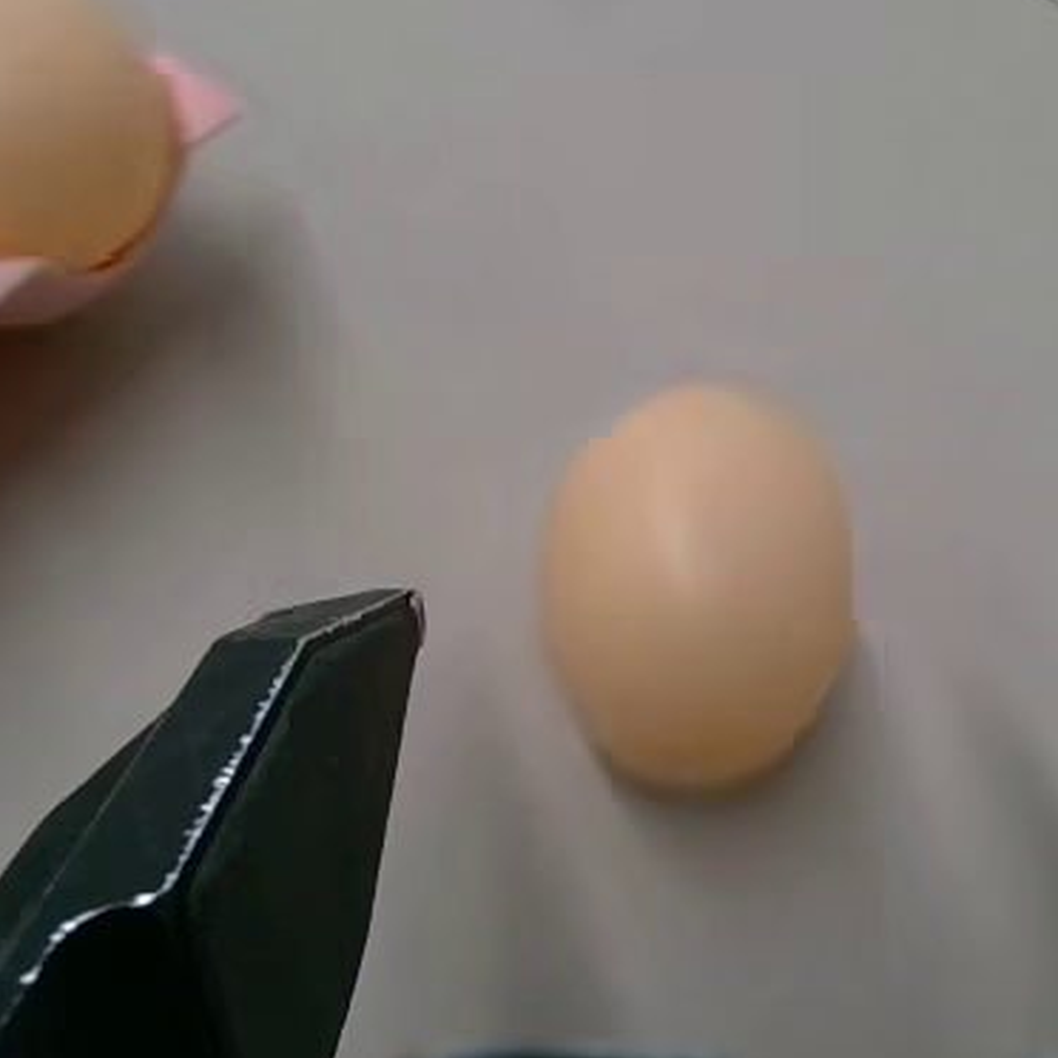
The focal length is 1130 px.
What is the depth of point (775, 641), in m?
0.130
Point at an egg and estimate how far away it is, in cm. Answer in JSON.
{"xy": [703, 587], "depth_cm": 12.6}
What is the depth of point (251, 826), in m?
0.063
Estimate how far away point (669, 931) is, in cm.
13.6
